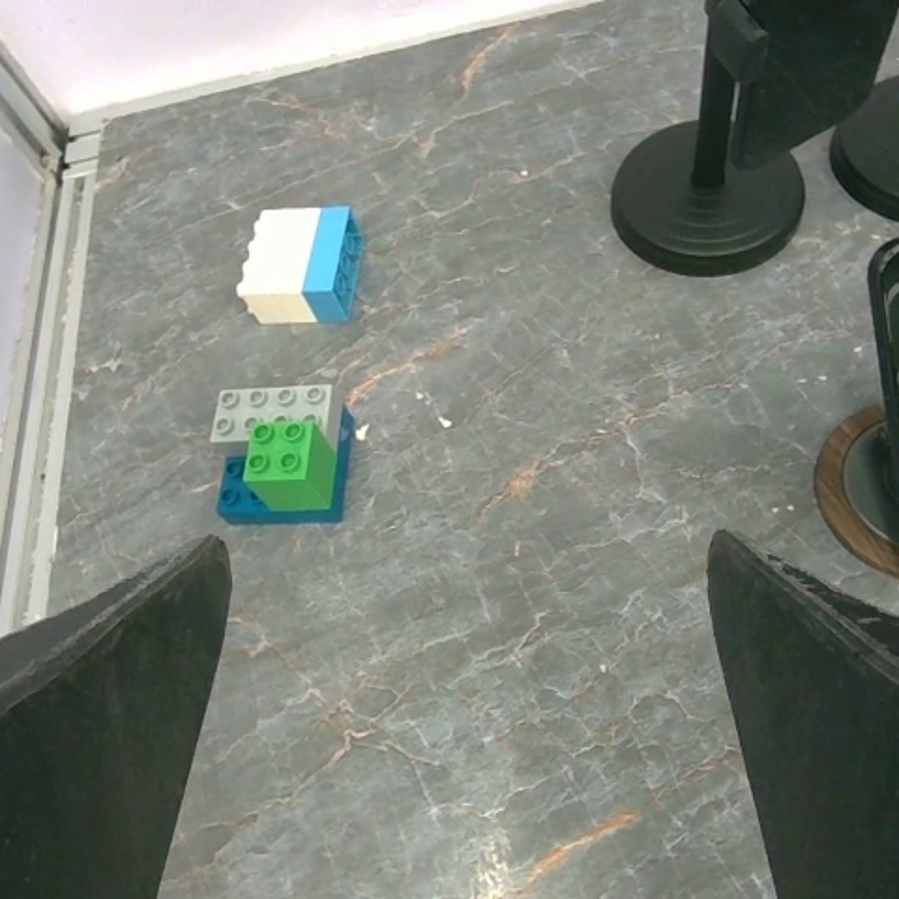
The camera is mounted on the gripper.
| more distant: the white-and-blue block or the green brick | The white-and-blue block |
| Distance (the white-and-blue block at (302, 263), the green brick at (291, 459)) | 0.146 metres |
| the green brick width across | 0.046 metres |
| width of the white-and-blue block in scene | 0.068 metres |
